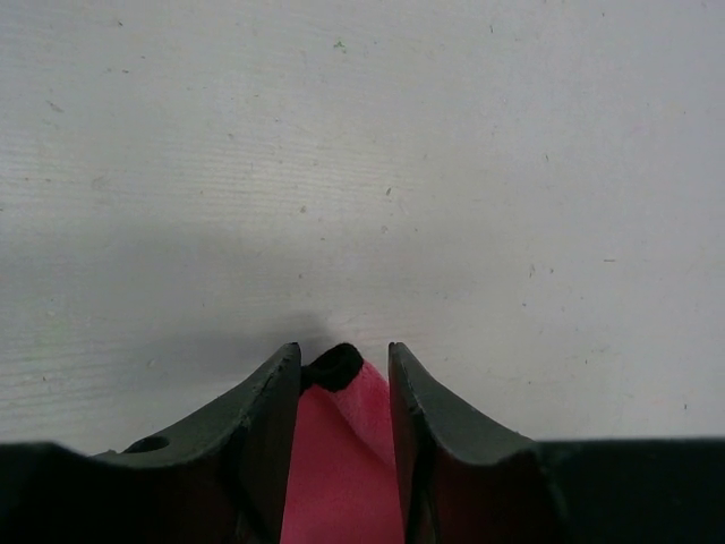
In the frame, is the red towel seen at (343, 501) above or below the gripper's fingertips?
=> The red towel seen at (343, 501) appears below the gripper's fingertips in the frame.
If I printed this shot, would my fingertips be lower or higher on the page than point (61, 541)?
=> In the shot, the fingertips appear higher than point (61, 541).
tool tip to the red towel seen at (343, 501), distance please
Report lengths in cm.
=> The gap is 11.1cm.
